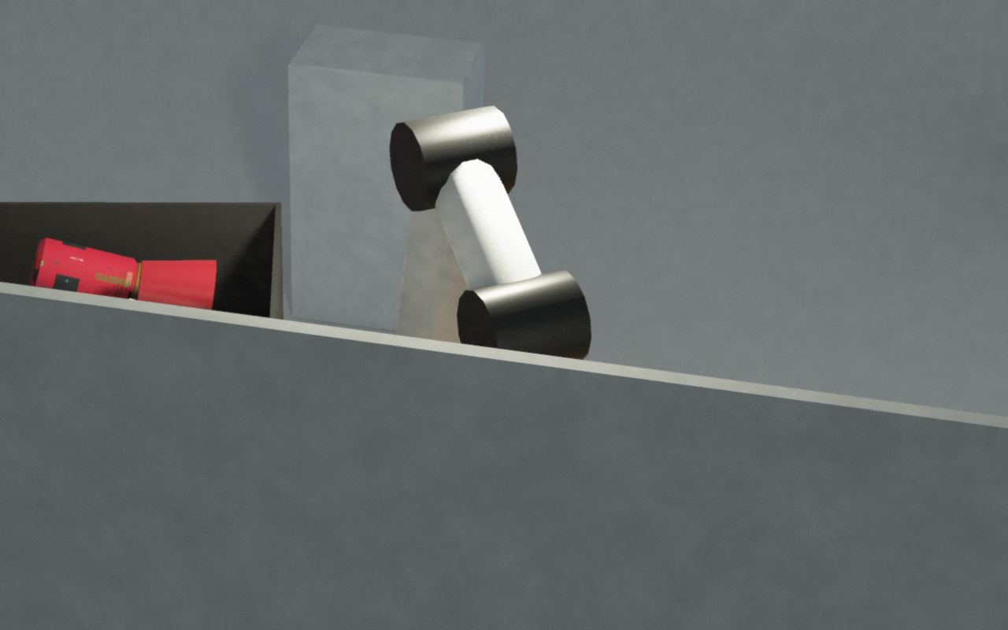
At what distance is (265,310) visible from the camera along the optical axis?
3265 millimetres

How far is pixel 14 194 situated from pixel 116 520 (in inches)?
127.17

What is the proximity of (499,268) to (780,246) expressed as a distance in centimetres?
293.8

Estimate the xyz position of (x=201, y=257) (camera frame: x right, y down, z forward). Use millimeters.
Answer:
(-420, -81, 3215)

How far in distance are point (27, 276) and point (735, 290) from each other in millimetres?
2370

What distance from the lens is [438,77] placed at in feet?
15.57

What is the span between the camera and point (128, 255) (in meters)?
3.21

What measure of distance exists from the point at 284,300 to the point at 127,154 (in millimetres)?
830

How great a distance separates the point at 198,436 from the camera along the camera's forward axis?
237.9 centimetres

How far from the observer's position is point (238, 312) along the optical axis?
326.4cm

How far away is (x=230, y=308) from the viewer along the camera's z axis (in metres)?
3.26

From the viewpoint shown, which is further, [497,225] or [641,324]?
[641,324]

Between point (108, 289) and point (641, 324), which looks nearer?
point (108, 289)

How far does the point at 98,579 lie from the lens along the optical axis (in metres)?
2.50

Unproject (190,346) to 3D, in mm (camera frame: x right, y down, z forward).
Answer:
(-315, 32, 2325)

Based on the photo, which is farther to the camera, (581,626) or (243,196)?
(243,196)

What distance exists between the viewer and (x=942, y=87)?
626.2 centimetres
